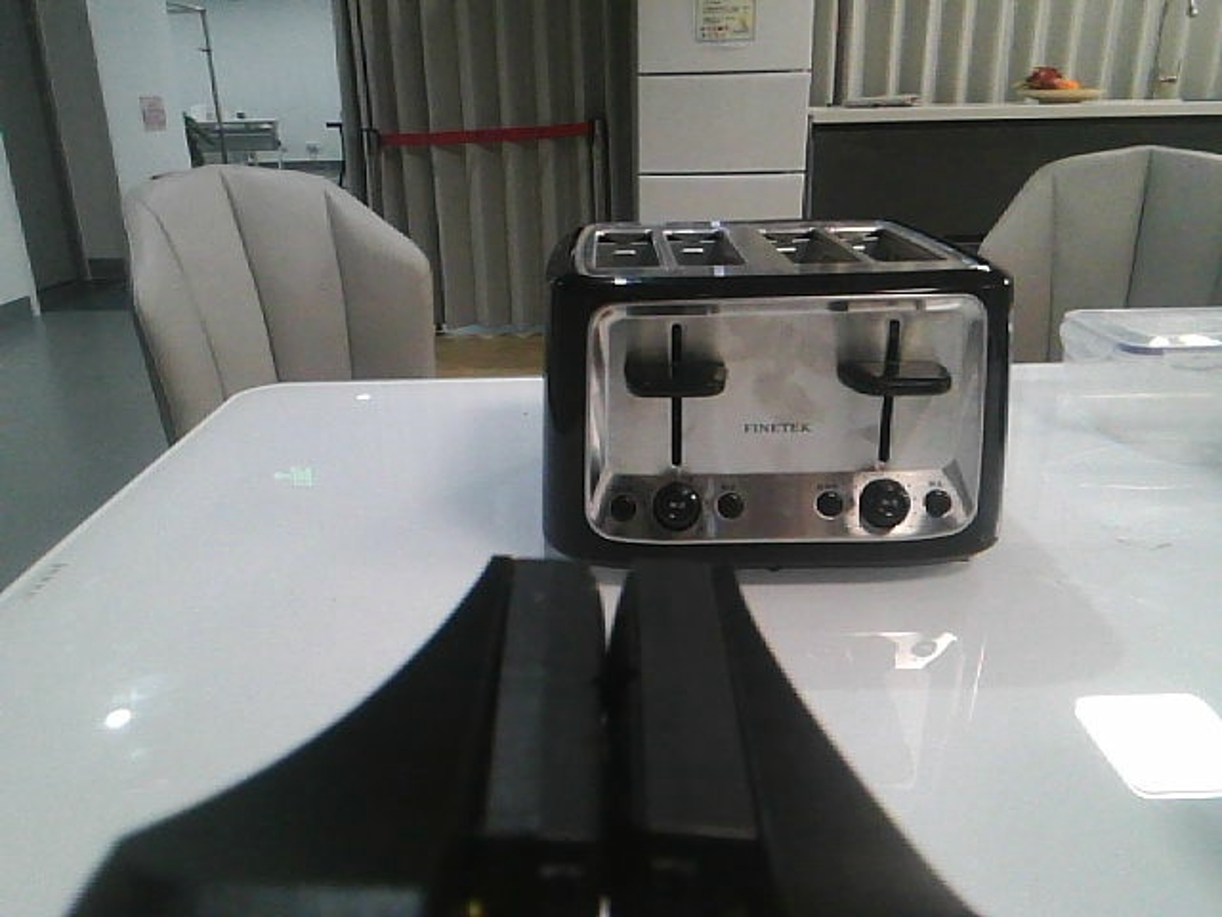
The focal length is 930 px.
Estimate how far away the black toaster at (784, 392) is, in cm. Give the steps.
Physical span ≈ 24.7 cm
Edges: (546, 390), (1004, 395)
Span in pixels = √((1004 - 546)² + (395 - 390)²) = 458 px
Distance = focal length × physical span / span in pixels = 930 × 24.7 / 458 = 50.2 cm
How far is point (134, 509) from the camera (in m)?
0.650
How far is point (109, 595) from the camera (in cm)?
53.7
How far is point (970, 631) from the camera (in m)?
0.484
